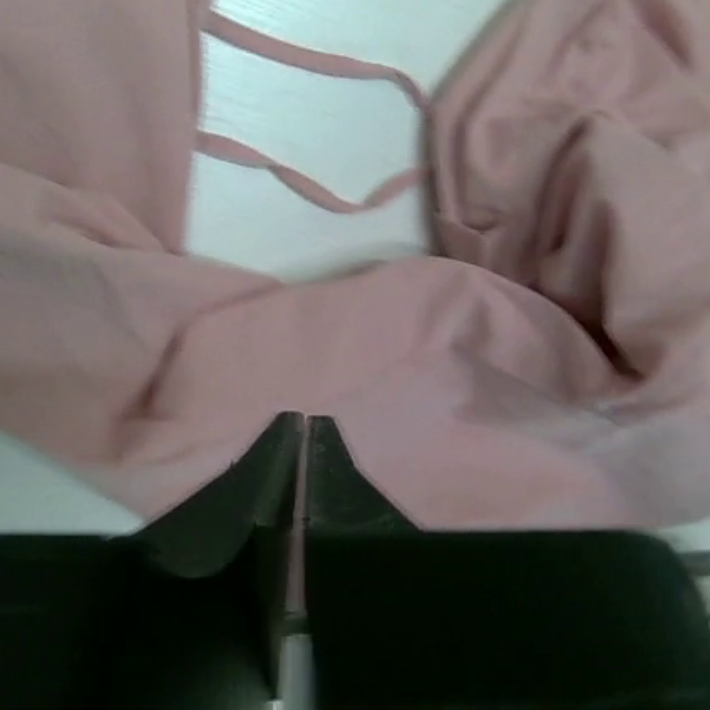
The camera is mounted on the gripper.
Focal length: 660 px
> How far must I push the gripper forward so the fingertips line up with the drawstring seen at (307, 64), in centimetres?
About 23.3 cm.
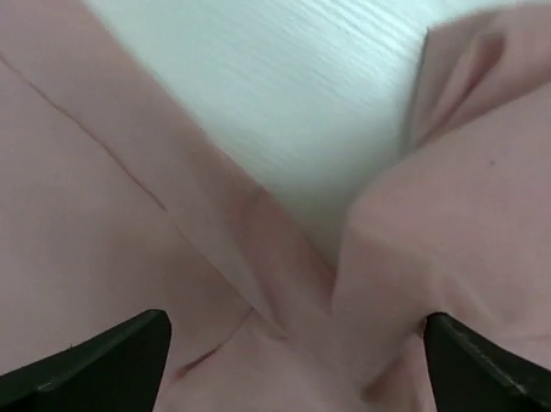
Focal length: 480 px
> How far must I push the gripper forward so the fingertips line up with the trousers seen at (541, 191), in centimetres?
About 9.6 cm.
